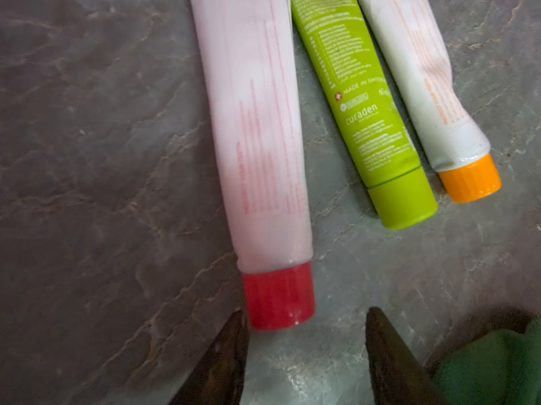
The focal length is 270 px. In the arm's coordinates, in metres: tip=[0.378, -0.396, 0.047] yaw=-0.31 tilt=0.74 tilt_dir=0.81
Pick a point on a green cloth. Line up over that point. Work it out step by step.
Green cloth: at (537, 369)
Going straight down, the gripper lands at: (298, 313)
Error right in the picture ≈ 0.134 m
Error up in the picture ≈ -0.040 m
Picture right, in the arm's axes = (cos(yaw), sin(yaw)) = (cos(-0.31), sin(-0.31)) = (0.952, -0.305)
Picture up, in the arm's axes = (-sin(yaw), cos(yaw)) = (0.305, 0.952)
Move = error right * picture right + error up * picture up = 0.134 * (0.952, -0.305) + (-0.040) * (0.305, 0.952) = (0.115, -0.079) m
Target = tip + move = (0.378, -0.396) + (0.115, -0.079) = (0.493, -0.475) m
Distance to move = sqrt(0.115^2 + (-0.079)^2) = 0.140 m
Lined up to begin with (within 0.02 m)? 0.140 >= 0.02, so no
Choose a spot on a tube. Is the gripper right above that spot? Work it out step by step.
Tube: at (326, 11)
Going straight down, the gripper lands at: (298, 313)
Error right in the picture ≈ 0.016 m
Error up in the picture ≈ 0.133 m
Picture right, in the arm's axes = (cos(yaw), sin(yaw)) = (cos(-0.31), sin(-0.31)) = (0.952, -0.305)
Picture up, in the arm's axes = (-sin(yaw), cos(yaw)) = (0.305, 0.952)
Move = error right * picture right + error up * picture up = 0.016 * (0.952, -0.305) + 0.133 * (0.305, 0.952) = (0.056, 0.122) m
Target = tip + move = (0.378, -0.396) + (0.056, 0.122) = (0.434, -0.274) m
Distance to move = sqrt(0.056^2 + 0.122^2) = 0.134 m
Lined up (within 0.02 m)? 0.134 >= 0.02, so no
